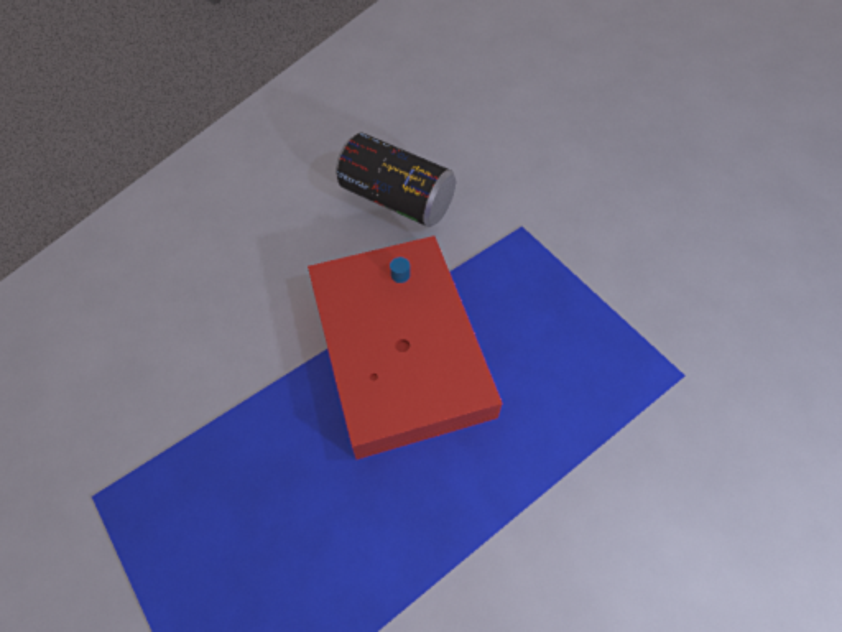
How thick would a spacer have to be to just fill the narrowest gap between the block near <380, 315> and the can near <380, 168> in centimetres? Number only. 2.7
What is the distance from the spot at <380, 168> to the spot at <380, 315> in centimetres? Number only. 17.0
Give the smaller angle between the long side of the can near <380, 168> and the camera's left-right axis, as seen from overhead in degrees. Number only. 31
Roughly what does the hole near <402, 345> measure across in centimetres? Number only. 1.4
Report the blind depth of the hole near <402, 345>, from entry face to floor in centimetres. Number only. 0.7
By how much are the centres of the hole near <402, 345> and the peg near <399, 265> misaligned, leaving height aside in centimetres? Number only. 7.9
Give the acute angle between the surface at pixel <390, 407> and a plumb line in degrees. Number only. 90
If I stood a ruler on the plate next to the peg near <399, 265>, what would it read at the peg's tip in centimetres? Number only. 1.7
